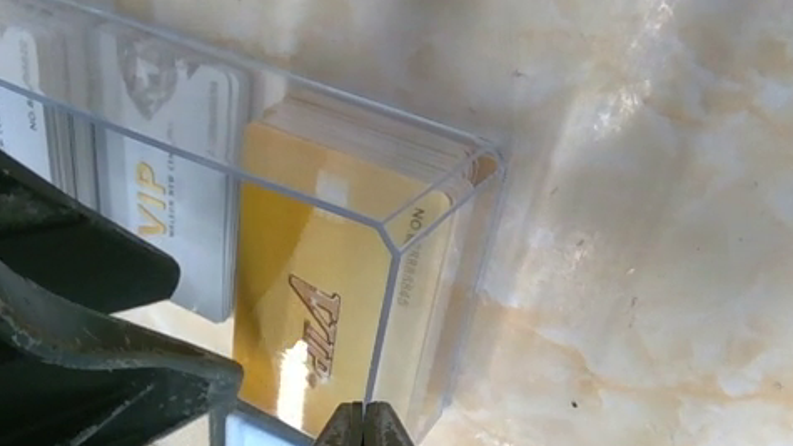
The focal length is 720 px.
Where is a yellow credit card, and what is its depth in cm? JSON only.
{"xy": [313, 256], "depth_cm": 17.7}
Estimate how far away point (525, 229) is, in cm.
18.7
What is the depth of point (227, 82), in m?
0.20
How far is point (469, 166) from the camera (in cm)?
17.5
